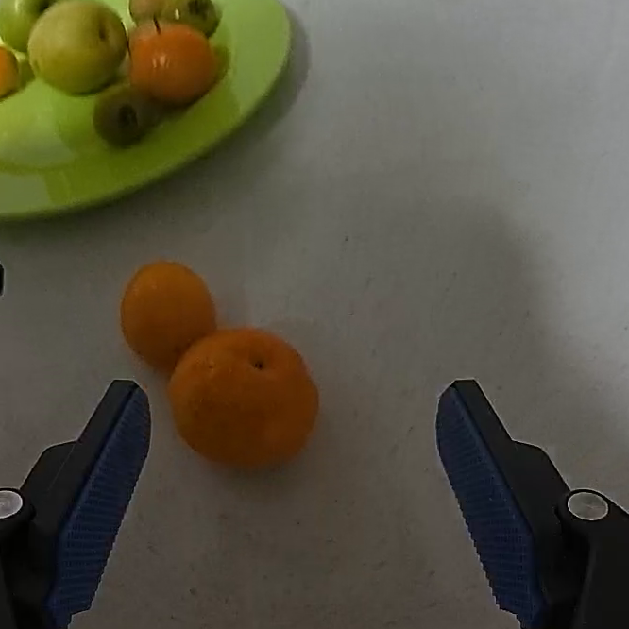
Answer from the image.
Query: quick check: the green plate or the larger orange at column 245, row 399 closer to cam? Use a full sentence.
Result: For the green plate versus the larger orange at column 245, row 399, closer to the camera is the larger orange.
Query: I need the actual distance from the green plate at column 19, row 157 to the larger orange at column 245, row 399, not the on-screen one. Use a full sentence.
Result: distance from the green plate at column 19, row 157 to the larger orange at column 245, row 399 is roughly 7in
